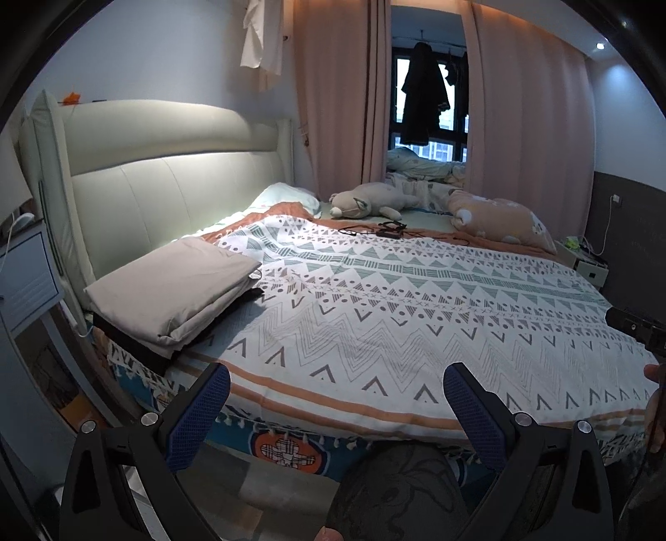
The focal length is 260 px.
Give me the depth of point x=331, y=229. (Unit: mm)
Its depth is about 1070 mm.
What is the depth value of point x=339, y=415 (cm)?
Approximately 29.2 cm.
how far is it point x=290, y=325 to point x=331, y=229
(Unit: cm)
Looks like 69.7 cm.
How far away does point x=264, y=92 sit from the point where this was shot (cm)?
It's 139.5 cm away.
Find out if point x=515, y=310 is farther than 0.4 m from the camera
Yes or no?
yes
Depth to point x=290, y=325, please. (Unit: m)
Looks like 0.454 m.
